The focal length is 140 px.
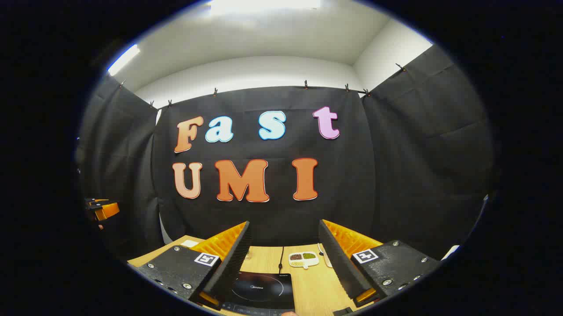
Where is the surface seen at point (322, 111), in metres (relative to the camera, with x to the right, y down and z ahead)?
(0.291, -0.415, 0.944)

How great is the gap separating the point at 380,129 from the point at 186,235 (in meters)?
1.778

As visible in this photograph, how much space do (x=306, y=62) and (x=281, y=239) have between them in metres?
2.463

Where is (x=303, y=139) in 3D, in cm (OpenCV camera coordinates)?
(13.8, -16.4, 90.0)

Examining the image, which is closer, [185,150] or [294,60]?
[185,150]

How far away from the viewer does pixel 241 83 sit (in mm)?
1385

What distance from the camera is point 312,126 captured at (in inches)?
36.19

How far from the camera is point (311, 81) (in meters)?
1.493

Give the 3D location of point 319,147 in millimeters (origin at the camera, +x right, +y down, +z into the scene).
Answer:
(246, -102, 897)

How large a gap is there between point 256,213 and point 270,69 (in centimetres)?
188.3

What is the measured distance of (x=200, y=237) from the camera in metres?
0.774

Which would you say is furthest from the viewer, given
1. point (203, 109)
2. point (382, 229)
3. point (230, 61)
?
point (230, 61)

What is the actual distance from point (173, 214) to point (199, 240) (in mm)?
298

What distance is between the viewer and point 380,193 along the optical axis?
2.582ft

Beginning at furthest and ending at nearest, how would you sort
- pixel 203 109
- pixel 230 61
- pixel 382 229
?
1. pixel 230 61
2. pixel 203 109
3. pixel 382 229

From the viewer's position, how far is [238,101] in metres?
0.935

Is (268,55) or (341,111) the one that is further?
(268,55)

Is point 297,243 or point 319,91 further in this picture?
point 319,91

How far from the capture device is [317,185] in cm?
85.6

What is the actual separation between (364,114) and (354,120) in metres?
0.155

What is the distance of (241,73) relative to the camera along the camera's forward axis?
1422mm

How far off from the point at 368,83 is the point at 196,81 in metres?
2.398

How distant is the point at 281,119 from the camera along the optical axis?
3.036 feet
